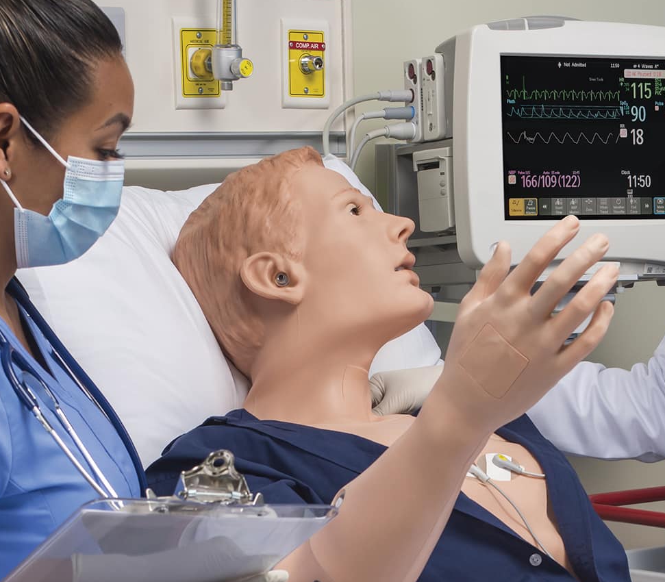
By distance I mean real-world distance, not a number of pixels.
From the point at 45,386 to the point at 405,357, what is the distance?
1.01m

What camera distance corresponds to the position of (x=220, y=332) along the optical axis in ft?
6.28

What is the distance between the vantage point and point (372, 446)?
65.8 inches

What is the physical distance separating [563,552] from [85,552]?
36.2 inches

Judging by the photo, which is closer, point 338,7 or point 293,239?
point 293,239

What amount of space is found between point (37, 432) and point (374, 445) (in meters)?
0.61

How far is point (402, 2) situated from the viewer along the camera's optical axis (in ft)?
8.66

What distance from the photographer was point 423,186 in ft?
7.72

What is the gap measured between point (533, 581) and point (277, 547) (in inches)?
23.1

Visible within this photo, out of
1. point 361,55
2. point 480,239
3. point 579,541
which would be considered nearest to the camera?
point 579,541

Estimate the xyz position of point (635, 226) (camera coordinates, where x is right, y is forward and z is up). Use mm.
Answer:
(540, 2307, 116)

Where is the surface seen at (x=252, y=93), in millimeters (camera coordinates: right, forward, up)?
(-142, 2413, 354)

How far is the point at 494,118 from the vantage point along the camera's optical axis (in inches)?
87.3

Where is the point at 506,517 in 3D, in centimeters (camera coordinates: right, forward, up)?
(23, 171, -30)

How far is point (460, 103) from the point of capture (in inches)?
87.5

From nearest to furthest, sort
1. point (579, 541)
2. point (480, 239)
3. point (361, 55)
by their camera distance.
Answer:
point (579, 541)
point (480, 239)
point (361, 55)

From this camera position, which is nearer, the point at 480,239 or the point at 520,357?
the point at 520,357

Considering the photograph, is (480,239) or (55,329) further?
(480,239)

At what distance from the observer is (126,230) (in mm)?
1979

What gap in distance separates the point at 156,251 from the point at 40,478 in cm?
86

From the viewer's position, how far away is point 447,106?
2.28 m

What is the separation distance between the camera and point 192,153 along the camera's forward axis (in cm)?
237

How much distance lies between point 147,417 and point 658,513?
36.8 inches
